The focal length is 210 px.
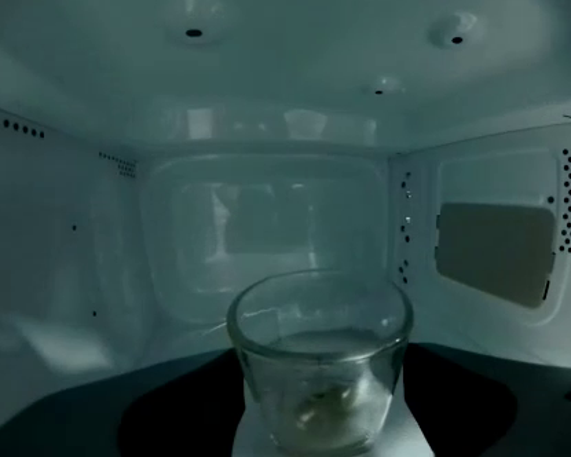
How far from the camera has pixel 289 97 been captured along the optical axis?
0.537 ft

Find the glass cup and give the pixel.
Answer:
(318, 364)

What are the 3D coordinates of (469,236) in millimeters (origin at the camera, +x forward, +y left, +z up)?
(133, -154, -4)

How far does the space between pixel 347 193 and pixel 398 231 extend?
79 mm

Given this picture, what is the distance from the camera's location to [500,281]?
0.334 feet

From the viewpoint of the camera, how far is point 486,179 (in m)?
0.118

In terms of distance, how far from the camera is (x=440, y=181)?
0.166m

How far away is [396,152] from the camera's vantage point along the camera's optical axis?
21.0 centimetres

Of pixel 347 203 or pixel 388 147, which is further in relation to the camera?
pixel 347 203

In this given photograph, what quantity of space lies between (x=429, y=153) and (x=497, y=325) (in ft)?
0.580

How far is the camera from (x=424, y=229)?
0.611 feet

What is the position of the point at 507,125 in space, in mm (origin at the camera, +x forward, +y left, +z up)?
(96, -162, 85)

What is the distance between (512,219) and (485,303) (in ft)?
0.234

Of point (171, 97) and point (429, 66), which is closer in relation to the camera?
point (429, 66)

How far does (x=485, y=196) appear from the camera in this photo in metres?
0.120

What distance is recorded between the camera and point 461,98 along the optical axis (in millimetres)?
120

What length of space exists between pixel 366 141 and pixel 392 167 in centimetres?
6.2

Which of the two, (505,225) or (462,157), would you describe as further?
(462,157)
